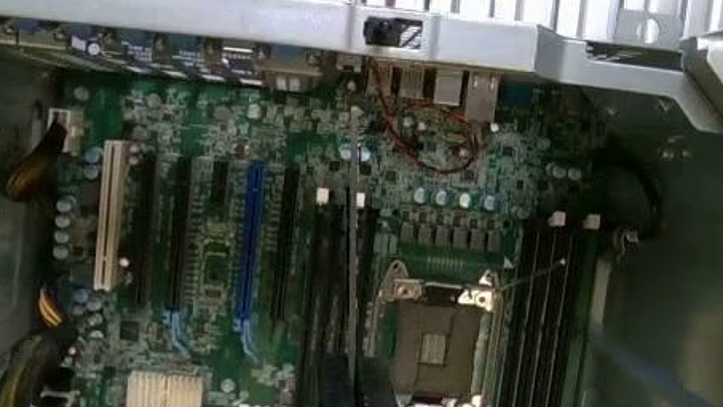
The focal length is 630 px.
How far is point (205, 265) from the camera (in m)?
0.37
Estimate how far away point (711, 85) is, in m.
0.23
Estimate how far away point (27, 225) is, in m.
0.35
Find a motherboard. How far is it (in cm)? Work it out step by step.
Pixel: (213, 203)
Endpoints: (53, 268), (557, 253)
Size in the image = sqrt((557 - 53)**2 + (268 - 253)**2) = 504 px
True size ~ 29.8 cm
Distance from the camera = focal length * true size / size in the image = 630 * 29.8 / 504 = 37.2 cm
